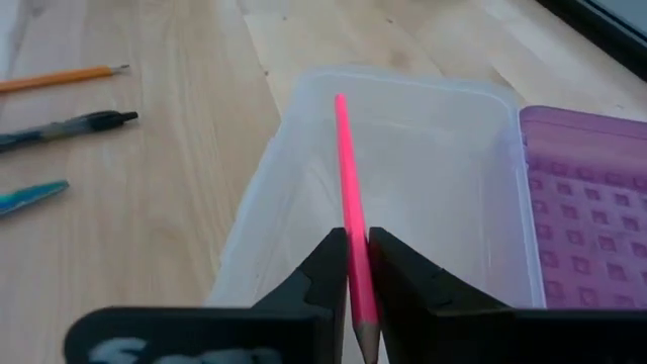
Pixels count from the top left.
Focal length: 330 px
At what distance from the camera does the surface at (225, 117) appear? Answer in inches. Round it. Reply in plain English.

Measured from the camera, the surface at (225, 117) is 9 in away.

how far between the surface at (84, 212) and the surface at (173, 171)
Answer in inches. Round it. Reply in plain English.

The straight-line distance between the surface at (84, 212) and the surface at (173, 171) is 2 in.

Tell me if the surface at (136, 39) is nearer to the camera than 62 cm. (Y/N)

Y

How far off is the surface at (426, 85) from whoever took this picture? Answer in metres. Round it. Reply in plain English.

The range from the camera to the surface at (426, 85) is 0.20 m.

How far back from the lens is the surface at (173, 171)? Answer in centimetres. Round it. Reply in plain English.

The surface at (173, 171) has a depth from the camera of 21 cm.

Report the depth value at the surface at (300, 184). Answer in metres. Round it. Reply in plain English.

Measured from the camera, the surface at (300, 184) is 0.20 m away.

